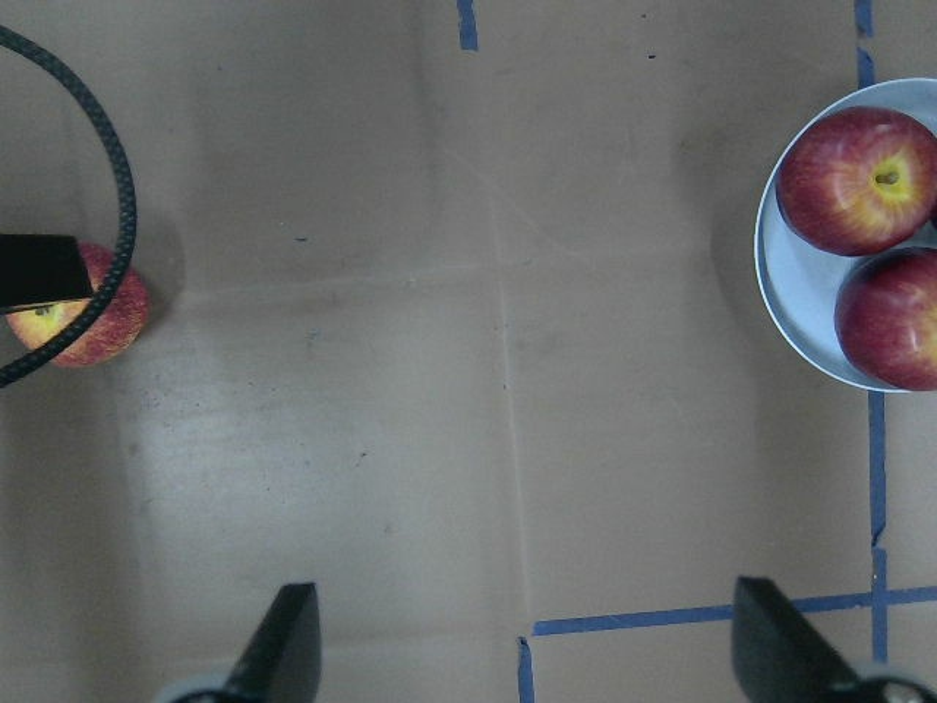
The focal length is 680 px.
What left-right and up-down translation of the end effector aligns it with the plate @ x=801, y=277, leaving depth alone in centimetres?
Right by 18.6 cm / up by 7.7 cm.

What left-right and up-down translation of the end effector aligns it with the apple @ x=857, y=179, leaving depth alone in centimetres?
Right by 18.2 cm / up by 12.6 cm.

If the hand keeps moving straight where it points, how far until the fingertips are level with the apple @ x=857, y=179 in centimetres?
19.9 cm.

